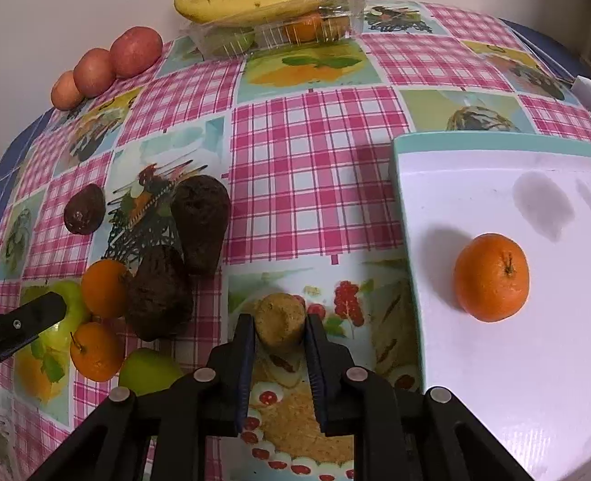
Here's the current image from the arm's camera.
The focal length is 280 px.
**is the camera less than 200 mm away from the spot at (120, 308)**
Yes

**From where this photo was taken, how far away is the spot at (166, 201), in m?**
0.174 m

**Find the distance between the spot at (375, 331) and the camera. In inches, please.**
4.8 in

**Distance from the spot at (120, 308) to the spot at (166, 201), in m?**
0.079 m

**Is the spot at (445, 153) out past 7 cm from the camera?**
Yes

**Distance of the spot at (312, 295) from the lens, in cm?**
13.4 cm

